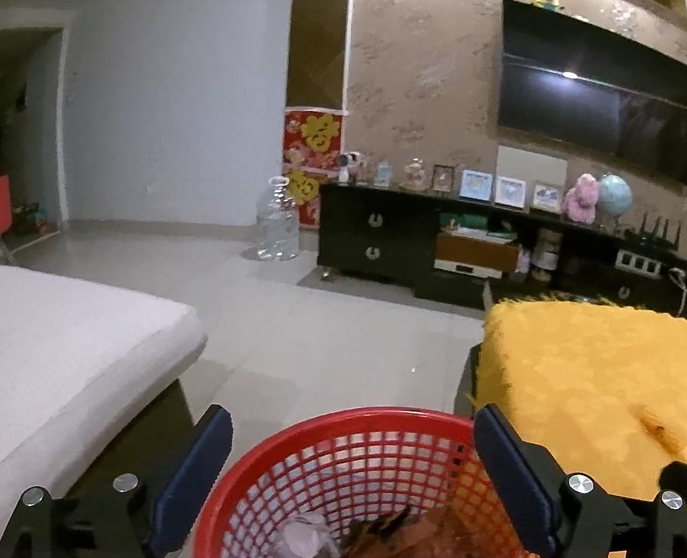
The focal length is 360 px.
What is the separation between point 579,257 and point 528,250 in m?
0.27

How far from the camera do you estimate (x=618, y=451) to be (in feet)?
0.83

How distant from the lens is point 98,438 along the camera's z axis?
27.7cm

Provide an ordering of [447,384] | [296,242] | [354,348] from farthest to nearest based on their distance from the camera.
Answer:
1. [296,242]
2. [354,348]
3. [447,384]

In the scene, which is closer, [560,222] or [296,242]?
[560,222]

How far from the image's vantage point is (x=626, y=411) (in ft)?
1.01

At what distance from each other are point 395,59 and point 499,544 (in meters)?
1.93

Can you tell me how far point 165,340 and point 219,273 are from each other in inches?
53.57

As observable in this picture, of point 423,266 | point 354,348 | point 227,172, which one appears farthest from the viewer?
point 227,172

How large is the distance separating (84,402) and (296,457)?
227 mm

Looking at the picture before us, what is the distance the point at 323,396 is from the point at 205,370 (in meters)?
0.37

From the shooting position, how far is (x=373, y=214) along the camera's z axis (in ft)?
4.77

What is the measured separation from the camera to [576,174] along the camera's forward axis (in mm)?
1491

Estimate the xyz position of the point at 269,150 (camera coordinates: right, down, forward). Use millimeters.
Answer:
(-420, -740, 1951)

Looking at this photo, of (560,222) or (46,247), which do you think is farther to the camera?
(46,247)

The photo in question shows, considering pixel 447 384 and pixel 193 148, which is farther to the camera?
pixel 193 148

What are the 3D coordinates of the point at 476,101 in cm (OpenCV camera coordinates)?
(64.4, -89.3, 154.7)

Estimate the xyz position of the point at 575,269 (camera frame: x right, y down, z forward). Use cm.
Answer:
(93.6, -6.1, 124.8)

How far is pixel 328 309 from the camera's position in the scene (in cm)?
138.8

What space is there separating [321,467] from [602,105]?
6.156ft

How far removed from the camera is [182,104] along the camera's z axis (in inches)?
78.47

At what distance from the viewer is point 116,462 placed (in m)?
0.33

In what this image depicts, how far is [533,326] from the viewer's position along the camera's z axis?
1.630 feet
